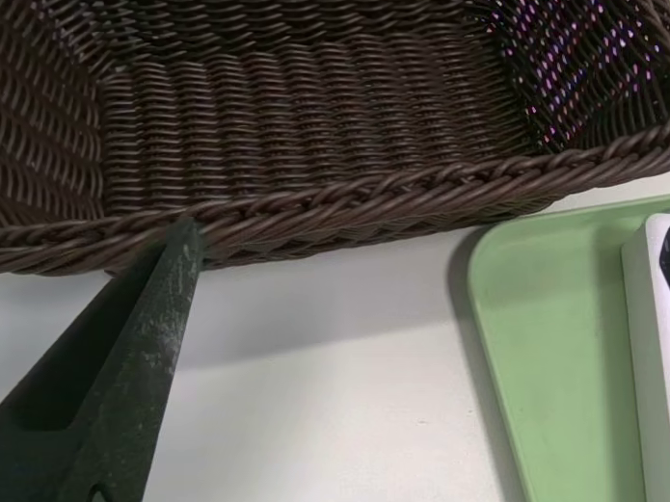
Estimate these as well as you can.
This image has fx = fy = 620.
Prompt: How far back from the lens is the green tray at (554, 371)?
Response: Its depth is about 28.4 cm.

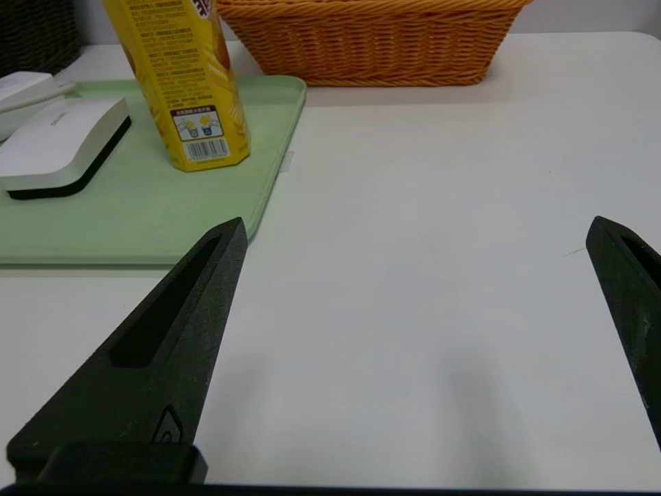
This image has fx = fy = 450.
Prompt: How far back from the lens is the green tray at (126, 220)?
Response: Its depth is about 31.6 cm.

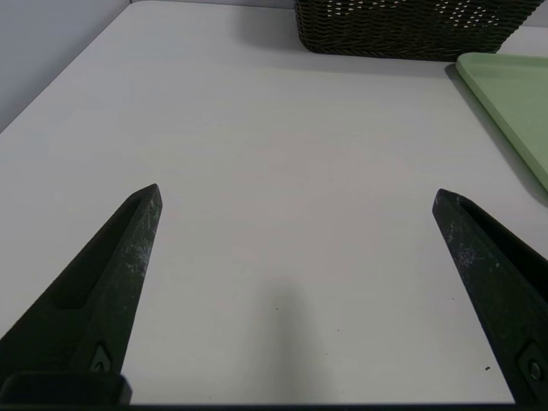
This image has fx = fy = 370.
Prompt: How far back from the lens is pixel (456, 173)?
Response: Its depth is about 28.8 cm.

